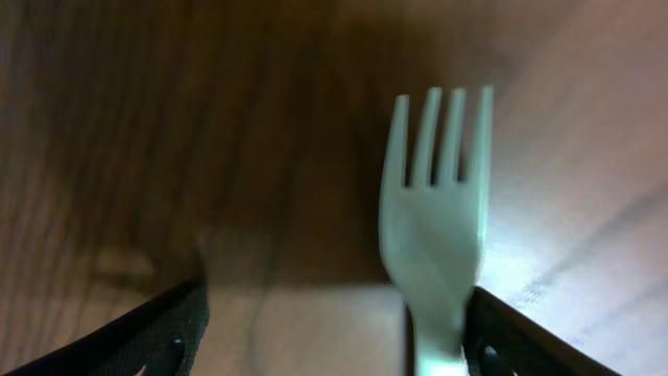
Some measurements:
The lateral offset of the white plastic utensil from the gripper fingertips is 25 mm right.
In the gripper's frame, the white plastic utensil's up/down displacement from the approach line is 31 mm up.
